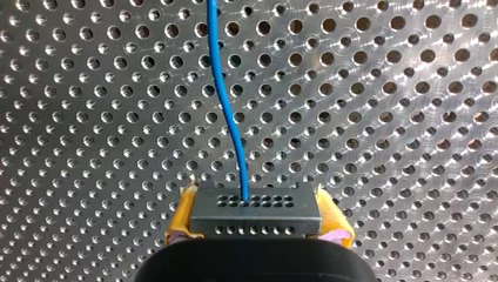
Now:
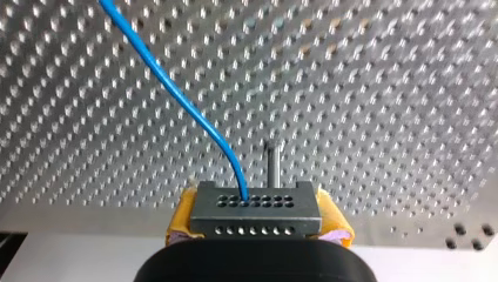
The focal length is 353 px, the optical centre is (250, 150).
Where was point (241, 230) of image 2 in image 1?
moved
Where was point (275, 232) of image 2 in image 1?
moved
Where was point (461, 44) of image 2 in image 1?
out of view
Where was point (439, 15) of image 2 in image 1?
out of view
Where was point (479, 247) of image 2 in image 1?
out of view
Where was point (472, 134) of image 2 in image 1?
out of view
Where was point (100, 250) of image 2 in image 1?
out of view
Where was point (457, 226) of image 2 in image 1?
out of view
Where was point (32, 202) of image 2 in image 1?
out of view
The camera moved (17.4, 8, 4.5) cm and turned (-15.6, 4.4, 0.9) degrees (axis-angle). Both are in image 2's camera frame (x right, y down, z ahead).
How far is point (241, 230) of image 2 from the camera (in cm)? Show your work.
Same point in image 1: it moved, so can't triangulate
Depth by eye ≈ 11.0 cm
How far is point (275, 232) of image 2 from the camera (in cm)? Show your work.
Same point in image 1: it moved, so can't triangulate
Depth by eye ≈ 11.1 cm
